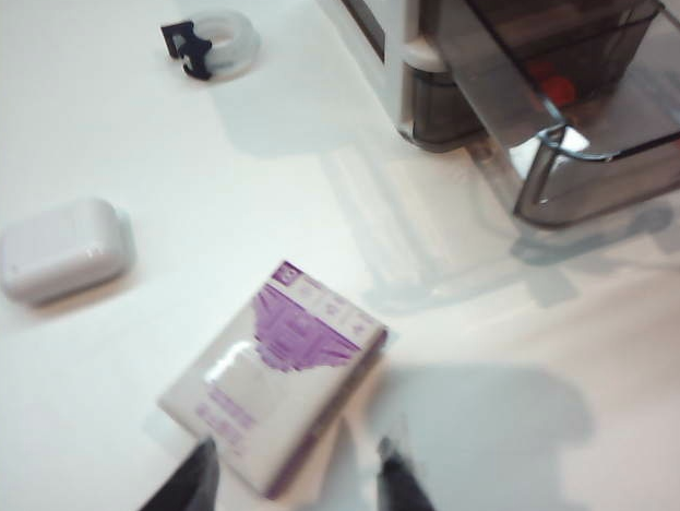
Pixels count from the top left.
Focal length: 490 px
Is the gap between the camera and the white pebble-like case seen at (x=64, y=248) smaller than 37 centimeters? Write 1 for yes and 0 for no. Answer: 1
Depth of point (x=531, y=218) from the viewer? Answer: ~18.5 centimeters
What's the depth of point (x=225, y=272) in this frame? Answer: ~24.1 centimeters
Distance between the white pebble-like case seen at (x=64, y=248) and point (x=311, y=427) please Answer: ~14.4 centimeters
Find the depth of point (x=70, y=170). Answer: ~28.2 centimeters
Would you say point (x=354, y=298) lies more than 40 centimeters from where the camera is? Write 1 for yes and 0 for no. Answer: 0
